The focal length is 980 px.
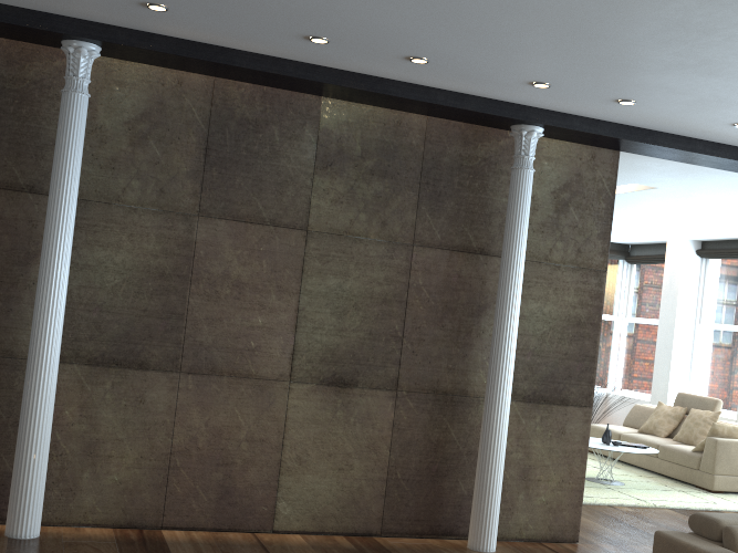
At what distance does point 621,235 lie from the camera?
14044 mm

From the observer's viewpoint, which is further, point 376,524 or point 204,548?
point 376,524

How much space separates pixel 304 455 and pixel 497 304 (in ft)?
5.40

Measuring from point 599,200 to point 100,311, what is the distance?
3.61 m

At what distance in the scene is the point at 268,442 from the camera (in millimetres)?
6422

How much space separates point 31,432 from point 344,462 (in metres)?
2.03

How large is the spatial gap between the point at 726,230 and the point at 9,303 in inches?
357

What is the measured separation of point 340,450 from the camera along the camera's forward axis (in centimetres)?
657

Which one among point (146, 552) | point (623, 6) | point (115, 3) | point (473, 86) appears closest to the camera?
point (623, 6)

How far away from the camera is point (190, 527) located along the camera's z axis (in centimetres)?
627

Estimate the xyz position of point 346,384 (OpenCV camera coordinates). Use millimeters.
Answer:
(-148, 724, 6584)

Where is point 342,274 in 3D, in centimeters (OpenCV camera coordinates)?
(-18, -1, 657)

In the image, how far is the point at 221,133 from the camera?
6321 millimetres

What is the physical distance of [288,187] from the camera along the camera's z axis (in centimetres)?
646

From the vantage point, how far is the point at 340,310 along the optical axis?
21.5 feet

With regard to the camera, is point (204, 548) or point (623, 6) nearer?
point (623, 6)

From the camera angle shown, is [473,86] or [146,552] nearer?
[146,552]

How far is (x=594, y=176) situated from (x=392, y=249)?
5.46 feet

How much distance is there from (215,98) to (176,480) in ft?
8.02

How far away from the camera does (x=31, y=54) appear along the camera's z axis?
5963 mm

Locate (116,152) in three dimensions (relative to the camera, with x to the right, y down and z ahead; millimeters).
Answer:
(-1564, -772, 6119)

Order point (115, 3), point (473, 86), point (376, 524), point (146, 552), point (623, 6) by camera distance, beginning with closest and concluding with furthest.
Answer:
point (623, 6)
point (115, 3)
point (146, 552)
point (473, 86)
point (376, 524)

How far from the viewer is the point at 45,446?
18.8ft
